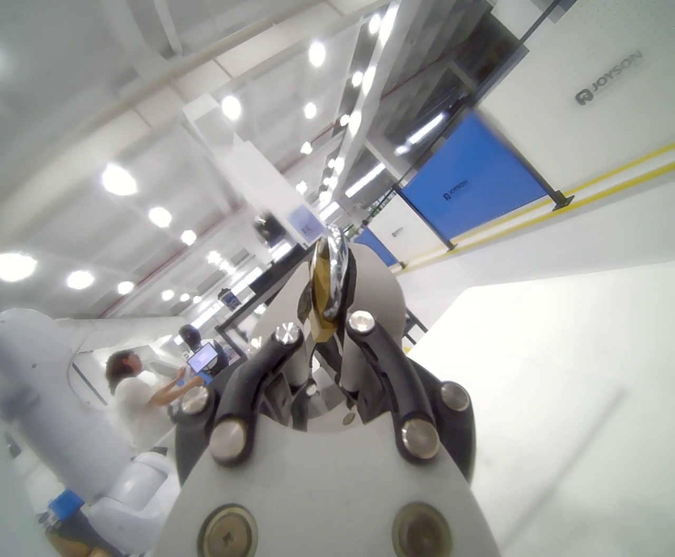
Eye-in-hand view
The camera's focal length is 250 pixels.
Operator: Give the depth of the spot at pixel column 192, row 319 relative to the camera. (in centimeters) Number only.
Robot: 535
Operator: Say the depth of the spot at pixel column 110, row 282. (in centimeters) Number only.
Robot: 345
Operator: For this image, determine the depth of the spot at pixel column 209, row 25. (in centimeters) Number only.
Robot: 202
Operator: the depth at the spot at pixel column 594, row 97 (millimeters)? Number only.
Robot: 1366
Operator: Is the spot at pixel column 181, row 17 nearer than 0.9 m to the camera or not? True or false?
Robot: false
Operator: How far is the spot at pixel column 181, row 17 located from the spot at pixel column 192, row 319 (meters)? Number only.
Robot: 5.01
